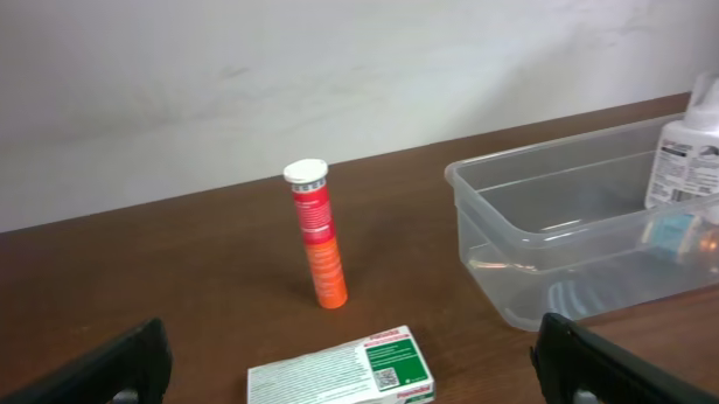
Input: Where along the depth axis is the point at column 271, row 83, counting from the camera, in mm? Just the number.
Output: 562
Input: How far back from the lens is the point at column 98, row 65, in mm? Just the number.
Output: 507
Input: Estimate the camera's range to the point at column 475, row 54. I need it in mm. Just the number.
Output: 603
